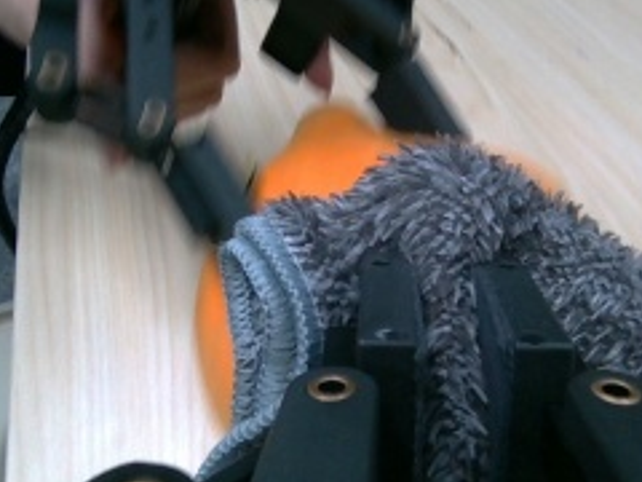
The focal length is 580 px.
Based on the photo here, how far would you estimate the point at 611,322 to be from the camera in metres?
0.094

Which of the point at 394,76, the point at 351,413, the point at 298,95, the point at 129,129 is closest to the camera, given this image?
the point at 351,413

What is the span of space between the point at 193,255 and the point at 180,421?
0.080 m

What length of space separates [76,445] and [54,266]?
8.9cm

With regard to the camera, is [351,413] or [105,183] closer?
[351,413]

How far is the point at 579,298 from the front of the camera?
96mm

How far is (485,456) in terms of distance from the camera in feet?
0.253

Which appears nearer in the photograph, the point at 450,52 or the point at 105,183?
the point at 105,183

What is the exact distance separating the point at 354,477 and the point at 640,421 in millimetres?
32

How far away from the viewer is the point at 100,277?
0.259 metres

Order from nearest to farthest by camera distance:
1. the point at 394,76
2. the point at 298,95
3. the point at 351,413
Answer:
the point at 351,413
the point at 394,76
the point at 298,95

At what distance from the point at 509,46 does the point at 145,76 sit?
0.312 m

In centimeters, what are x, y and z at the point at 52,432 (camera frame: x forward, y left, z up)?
(20.9, 9.2, -6.6)

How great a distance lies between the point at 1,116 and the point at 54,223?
1525 mm

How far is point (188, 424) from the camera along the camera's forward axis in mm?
208

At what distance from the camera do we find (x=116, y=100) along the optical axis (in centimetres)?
14.7

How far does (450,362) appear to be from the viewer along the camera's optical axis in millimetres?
84

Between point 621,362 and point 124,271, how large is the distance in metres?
0.215

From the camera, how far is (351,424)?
61 millimetres

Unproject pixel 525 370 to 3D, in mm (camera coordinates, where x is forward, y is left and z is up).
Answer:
(68, -25, -16)

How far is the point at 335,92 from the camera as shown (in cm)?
35.3

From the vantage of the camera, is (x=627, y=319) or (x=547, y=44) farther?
(x=547, y=44)

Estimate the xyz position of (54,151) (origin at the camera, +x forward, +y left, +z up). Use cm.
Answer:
(32.3, 13.9, 4.7)
